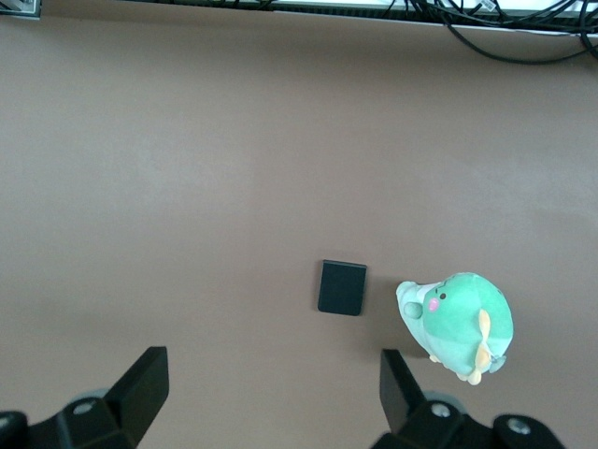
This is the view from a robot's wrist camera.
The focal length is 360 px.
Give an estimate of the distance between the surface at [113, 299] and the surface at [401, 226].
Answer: 50.4cm
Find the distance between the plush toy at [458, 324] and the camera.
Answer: 42.3cm
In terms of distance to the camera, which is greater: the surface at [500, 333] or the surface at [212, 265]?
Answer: The surface at [212, 265]
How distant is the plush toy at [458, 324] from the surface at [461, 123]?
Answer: 33.9cm
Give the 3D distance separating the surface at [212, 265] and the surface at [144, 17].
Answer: 43.7cm
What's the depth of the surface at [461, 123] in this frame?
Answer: 59.2cm
